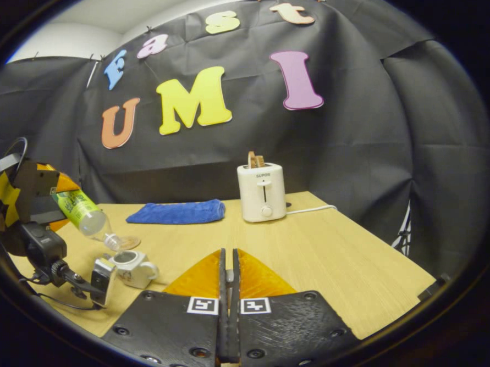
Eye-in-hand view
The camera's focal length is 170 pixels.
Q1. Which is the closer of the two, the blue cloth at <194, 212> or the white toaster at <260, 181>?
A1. white toaster

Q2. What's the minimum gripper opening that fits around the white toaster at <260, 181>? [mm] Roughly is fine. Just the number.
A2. 119

